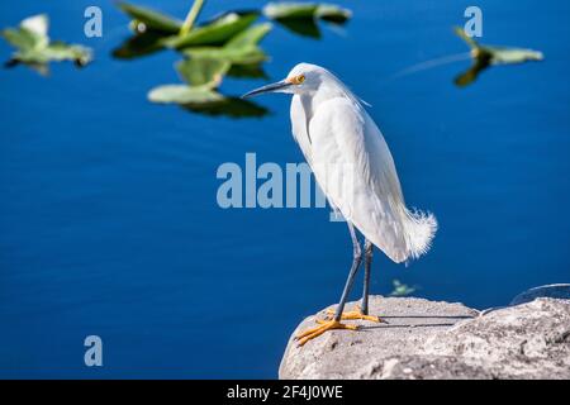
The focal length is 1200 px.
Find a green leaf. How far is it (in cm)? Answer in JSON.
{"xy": [214, 31], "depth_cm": 244.8}
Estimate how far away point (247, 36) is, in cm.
245.3
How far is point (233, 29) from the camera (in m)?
2.450
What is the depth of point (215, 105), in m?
2.463
